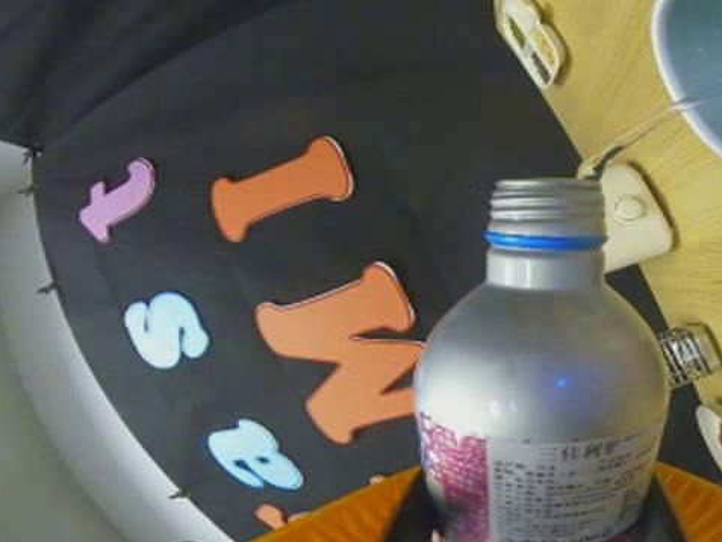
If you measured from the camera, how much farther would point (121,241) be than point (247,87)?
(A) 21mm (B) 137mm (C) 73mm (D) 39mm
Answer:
B
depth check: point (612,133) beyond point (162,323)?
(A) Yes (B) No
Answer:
B
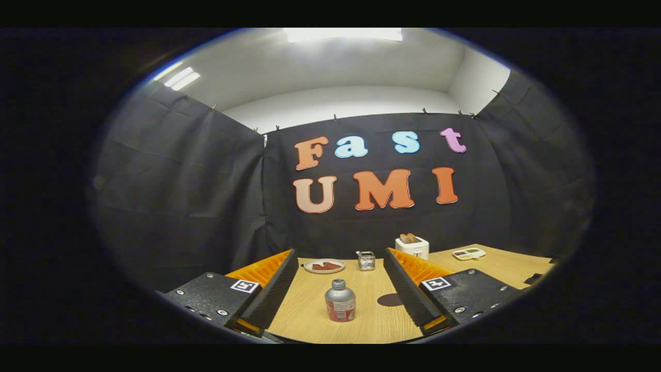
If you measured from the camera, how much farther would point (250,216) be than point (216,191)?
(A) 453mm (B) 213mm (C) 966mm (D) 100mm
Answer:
B
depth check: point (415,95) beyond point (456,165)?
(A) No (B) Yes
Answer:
B
